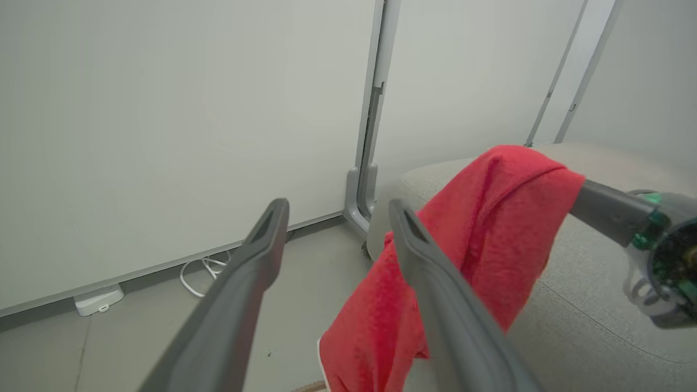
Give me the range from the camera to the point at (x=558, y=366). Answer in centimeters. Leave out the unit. 33.6
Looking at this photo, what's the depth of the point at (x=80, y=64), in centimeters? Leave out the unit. 40.9
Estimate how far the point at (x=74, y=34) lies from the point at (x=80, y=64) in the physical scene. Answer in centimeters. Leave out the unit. 4.6
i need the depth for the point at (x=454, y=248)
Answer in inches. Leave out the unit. 6.4
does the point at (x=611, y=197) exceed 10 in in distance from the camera no
